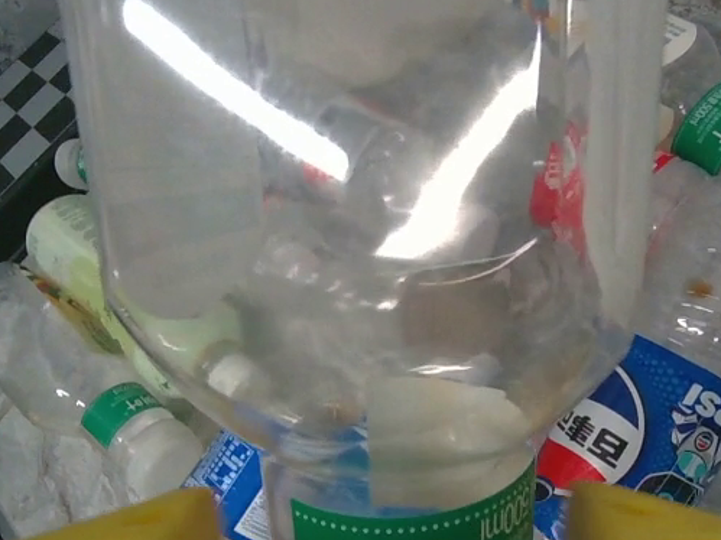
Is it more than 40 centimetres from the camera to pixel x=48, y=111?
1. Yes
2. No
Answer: 1.
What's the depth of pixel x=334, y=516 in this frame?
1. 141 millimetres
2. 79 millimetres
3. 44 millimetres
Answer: 2.
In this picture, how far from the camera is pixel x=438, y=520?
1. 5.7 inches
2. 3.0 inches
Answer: 2.
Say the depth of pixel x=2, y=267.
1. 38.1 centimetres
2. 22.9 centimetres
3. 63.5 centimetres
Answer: 1.
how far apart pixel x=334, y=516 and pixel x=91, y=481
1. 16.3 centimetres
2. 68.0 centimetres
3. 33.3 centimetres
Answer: 3.
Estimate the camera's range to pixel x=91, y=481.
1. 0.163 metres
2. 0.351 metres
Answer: 2.
